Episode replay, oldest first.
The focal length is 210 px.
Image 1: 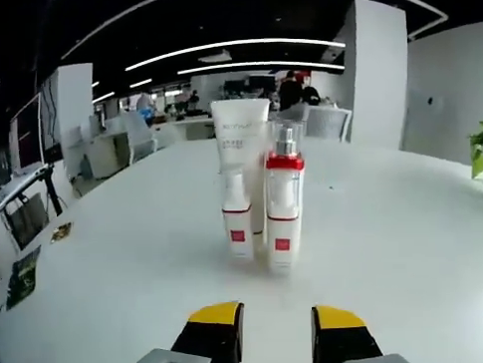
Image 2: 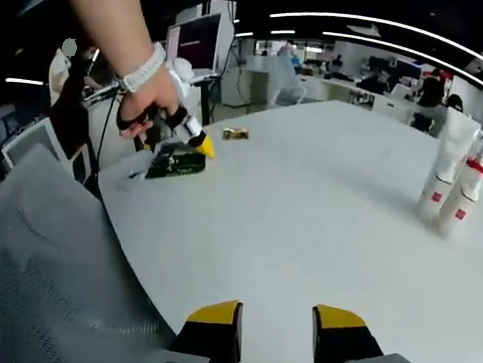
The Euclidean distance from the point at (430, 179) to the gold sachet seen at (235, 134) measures 42.6 cm.
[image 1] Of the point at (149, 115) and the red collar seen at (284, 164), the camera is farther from the point at (149, 115).
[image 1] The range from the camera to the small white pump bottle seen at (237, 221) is 20.7 cm.
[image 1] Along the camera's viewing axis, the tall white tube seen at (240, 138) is 20.9 cm out.
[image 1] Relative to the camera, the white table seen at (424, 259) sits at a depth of 19.9 cm.
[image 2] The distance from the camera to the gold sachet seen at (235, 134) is 51.0 cm.
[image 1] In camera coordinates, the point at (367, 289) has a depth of 18.1 cm.
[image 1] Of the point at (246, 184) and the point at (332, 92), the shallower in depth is the point at (246, 184).
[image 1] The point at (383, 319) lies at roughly 13.9 cm from the camera.
